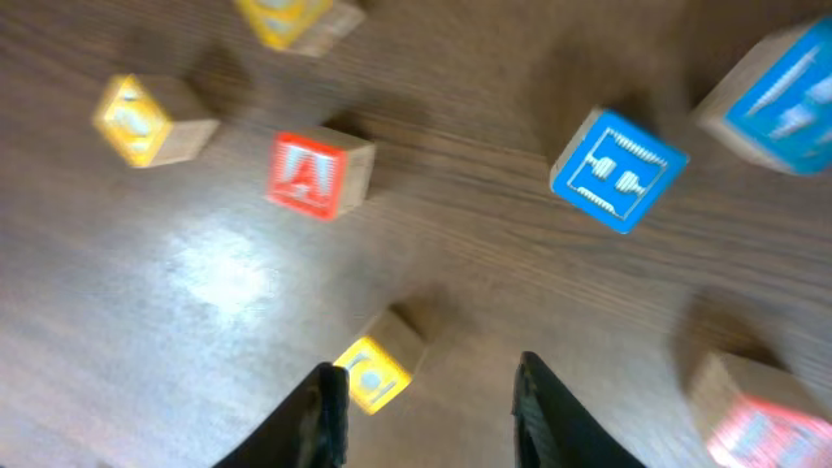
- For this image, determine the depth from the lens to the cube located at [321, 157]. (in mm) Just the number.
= 165
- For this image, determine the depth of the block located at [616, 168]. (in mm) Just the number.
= 136
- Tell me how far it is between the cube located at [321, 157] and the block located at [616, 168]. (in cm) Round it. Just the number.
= 11
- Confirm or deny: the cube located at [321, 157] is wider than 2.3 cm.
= Yes.
